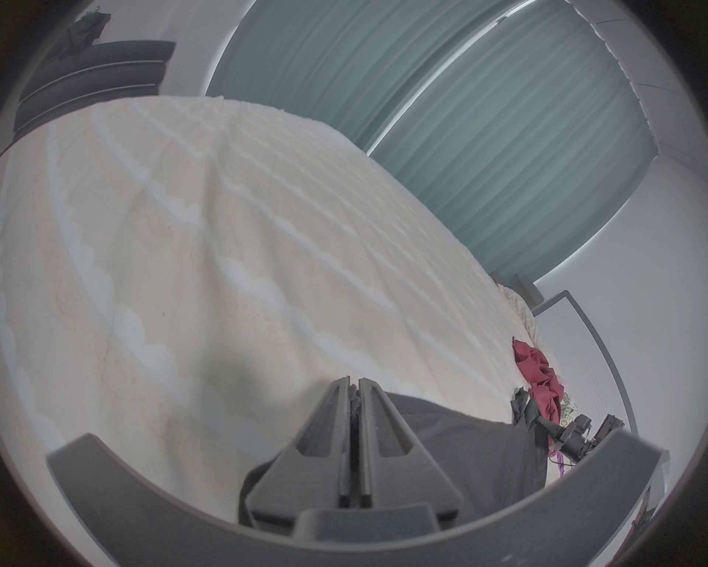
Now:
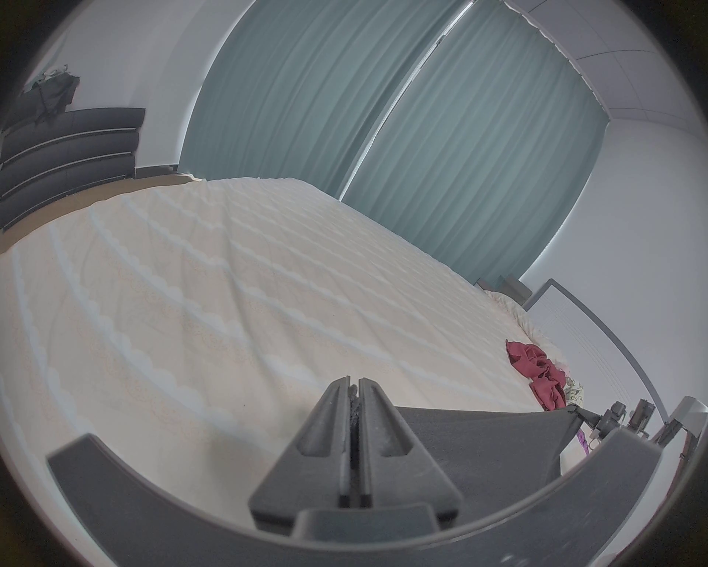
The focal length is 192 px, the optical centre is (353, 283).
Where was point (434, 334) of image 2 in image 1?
[449, 303]
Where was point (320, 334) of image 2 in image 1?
[310, 254]
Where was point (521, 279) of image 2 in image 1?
[536, 283]
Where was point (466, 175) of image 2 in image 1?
[505, 159]
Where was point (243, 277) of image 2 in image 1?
[231, 174]
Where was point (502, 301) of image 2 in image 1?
[513, 299]
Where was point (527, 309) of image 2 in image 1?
[535, 314]
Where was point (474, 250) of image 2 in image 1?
[496, 240]
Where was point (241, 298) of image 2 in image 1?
[219, 191]
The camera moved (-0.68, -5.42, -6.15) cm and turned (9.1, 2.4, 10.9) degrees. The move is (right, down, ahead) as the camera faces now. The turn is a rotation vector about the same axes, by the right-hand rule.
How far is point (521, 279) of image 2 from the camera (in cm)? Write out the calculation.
Match in image 1: (536, 283)
Lens distortion: too large to triangulate
Depth by eye ≈ 151.2 cm
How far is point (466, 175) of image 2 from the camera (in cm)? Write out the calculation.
Match in image 1: (505, 159)
Lens distortion: too large to triangulate
Depth by eye ≈ 115.4 cm
